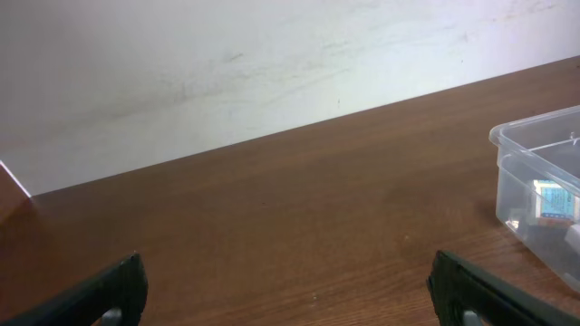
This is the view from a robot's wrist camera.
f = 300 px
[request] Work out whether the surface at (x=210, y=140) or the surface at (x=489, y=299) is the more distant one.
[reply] The surface at (x=210, y=140)
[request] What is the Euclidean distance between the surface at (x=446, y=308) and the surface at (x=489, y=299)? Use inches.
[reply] 0.8 inches
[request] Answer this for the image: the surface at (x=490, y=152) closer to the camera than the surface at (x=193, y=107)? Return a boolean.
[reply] True
